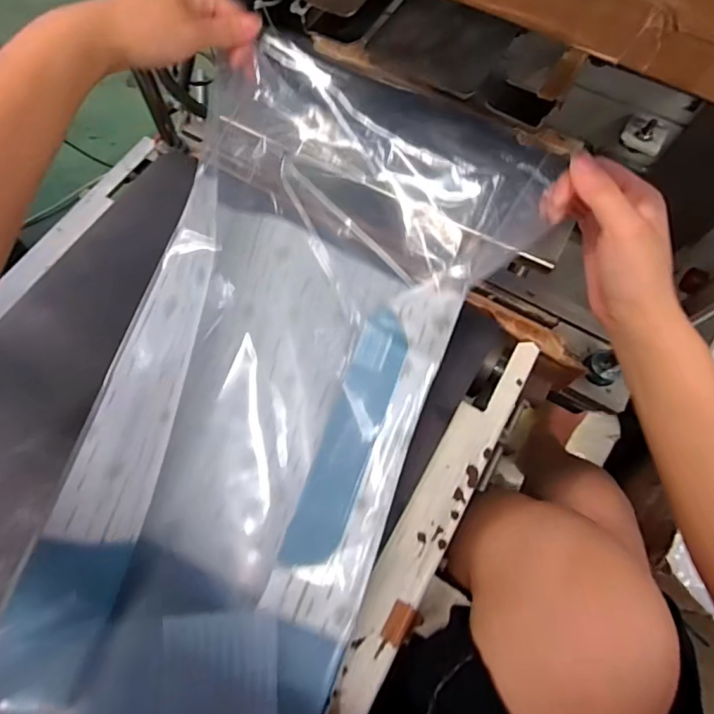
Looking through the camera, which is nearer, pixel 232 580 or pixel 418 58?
pixel 232 580

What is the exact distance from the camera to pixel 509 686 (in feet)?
1.026

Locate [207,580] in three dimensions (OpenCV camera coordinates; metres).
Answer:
(-0.102, 0.147, 0.338)

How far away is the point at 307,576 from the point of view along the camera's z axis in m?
0.319

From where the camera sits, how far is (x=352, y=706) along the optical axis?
322mm

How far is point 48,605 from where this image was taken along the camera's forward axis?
11.60 inches

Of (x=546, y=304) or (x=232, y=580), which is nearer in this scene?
(x=232, y=580)

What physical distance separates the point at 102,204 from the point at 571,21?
0.400m

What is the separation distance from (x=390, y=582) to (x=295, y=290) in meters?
0.213

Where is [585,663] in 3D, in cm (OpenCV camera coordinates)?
(13.4, 18.0, 31.5)

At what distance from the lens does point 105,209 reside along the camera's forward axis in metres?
0.432

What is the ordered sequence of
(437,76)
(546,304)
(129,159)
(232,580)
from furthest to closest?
(546,304)
(129,159)
(437,76)
(232,580)

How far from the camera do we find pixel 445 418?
38.2 centimetres

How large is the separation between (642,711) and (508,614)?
0.263 feet

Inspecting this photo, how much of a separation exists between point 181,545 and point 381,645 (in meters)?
0.146

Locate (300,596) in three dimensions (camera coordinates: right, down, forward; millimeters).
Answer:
(-36, 146, 316)

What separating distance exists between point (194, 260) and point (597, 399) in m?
0.410

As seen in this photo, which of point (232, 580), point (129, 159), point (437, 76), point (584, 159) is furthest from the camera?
point (129, 159)

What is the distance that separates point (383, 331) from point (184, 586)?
8.49 inches

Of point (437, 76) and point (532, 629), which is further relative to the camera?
point (437, 76)

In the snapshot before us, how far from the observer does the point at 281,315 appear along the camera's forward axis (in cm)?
36.6

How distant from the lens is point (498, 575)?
35.3 cm

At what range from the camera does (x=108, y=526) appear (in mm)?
303
